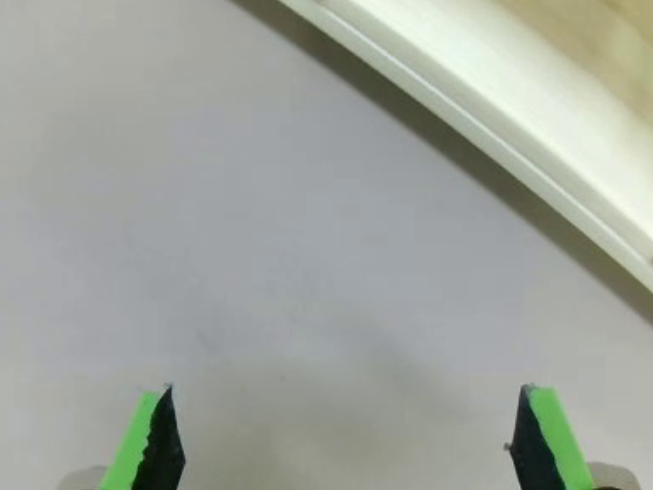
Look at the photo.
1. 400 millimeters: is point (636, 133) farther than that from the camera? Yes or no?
No.
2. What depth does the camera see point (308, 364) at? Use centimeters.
Around 26.4 centimeters.
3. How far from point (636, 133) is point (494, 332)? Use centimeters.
Approximately 11.1 centimeters.
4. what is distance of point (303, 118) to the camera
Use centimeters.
I'd say 27.8 centimeters.
